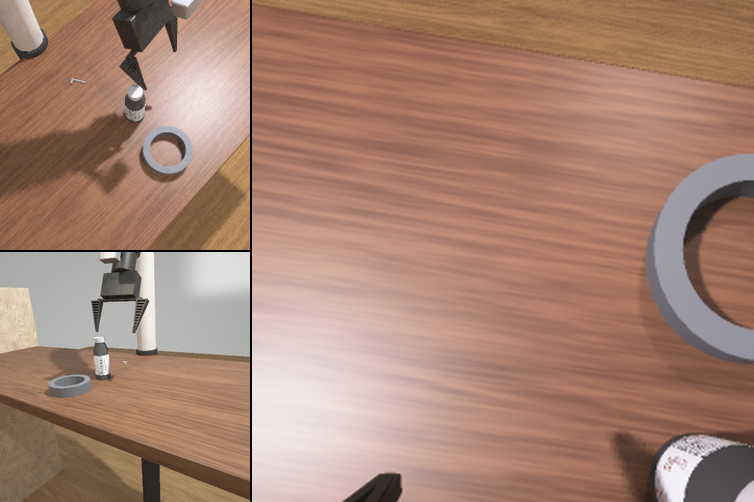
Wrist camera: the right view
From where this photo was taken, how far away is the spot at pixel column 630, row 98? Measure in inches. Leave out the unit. 12.4
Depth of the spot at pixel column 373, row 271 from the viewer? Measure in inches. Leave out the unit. 11.8
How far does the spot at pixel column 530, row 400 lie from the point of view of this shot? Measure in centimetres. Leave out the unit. 27.8
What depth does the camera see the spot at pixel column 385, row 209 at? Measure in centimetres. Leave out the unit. 30.9
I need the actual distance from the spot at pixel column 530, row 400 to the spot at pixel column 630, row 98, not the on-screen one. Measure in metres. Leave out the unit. 0.173
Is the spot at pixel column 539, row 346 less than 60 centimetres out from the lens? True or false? true
